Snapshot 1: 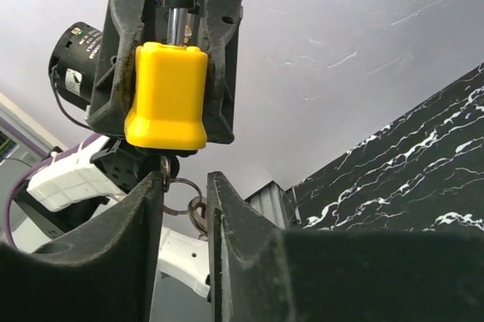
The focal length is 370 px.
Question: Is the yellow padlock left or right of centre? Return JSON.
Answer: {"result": "left"}

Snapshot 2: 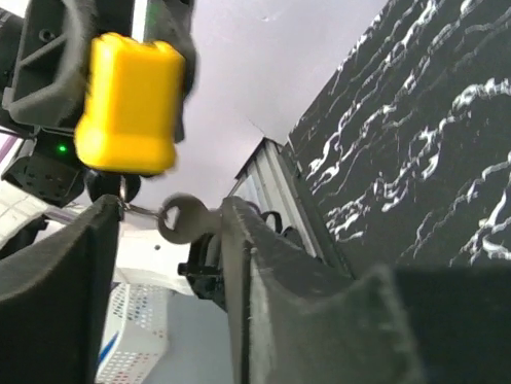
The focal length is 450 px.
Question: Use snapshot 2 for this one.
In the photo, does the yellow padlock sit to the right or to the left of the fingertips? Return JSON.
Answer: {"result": "left"}

